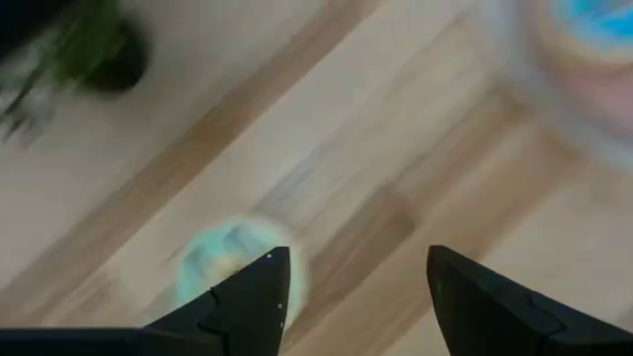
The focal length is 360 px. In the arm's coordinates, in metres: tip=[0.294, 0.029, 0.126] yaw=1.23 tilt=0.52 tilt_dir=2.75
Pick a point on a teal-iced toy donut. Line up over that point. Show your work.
Teal-iced toy donut: pixel (604, 32)
Where the gripper would land: (340, 263)
Error right in the image: about 0.154 m
Error up in the image: about 0.133 m
Image right, in the arm's axes = (cos(yaw), sin(yaw)) = (cos(1.23), sin(1.23)) = (0.334, 0.942)
Image up, in the arm's axes = (-sin(yaw), cos(yaw)) = (-0.942, 0.334)
Move = error right * image right + error up * image up = 0.154 * (0.334, 0.942) + 0.133 * (-0.942, 0.334) = (-0.074, 0.189) m
Target = tip + move = (0.294, 0.029) + (-0.074, 0.189) = (0.220, 0.218) m
Length of the move = sqrt((-0.074)^2 + 0.189^2) = 0.203 m
Already lined up (within 0.02 m)? 0.203 >= 0.02, so no
